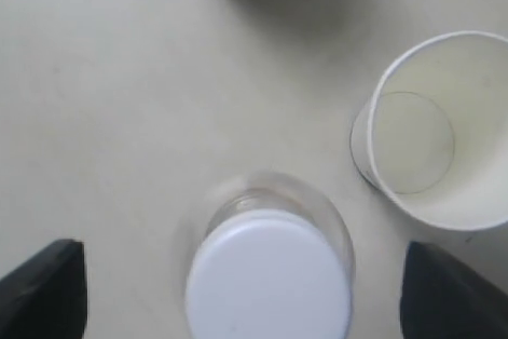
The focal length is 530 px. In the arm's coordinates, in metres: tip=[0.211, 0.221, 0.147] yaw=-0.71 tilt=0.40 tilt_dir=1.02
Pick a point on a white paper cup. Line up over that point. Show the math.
White paper cup: at (467, 132)
Going straight down, the gripper lands at: (247, 274)
Offset right in the picture ~ 0.101 m
Offset up in the picture ~ 0.042 m
Picture right, in the arm's axes = (cos(yaw), sin(yaw)) = (cos(-0.71), sin(-0.71)) = (0.758, -0.652)
Picture up, in the arm's axes = (-sin(yaw), cos(yaw)) = (0.652, 0.758)
Move = offset right * picture right + offset up * picture up = 0.101 * (0.758, -0.652) + 0.042 * (0.652, 0.758) = (0.104, -0.034) m
Target = tip + move = (0.211, 0.221) + (0.104, -0.034) = (0.315, 0.187) m
Length of the move = sqrt(0.104**2 + (-0.034)**2) = 0.109 m
Lined up to begin with (within 0.02 m)? 0.109 >= 0.02, so no
